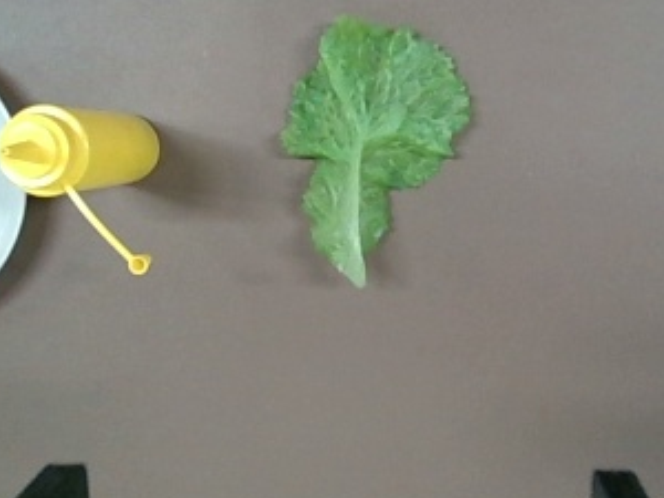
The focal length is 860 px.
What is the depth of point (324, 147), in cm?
56.8
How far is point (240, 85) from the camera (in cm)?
58.2
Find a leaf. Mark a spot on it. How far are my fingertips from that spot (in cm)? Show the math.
Where the fingertips would meet: at (347, 490), depth ~ 16.4 cm
Leaf: at (381, 107), depth ~ 56.5 cm
Forward = object depth - fingertip depth = 56.5 - 16.4 = 40.1 cm
Right of the fingertips ~ -0.4 cm
Down from the fingertips ~ -10.7 cm
Total distance = sqrt(forward**2 + right**2 + down**2) = sqrt(40.1**2 + (-0.4)**2 + (-10.7)**2) = 41.5 cm
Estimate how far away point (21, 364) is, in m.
0.594
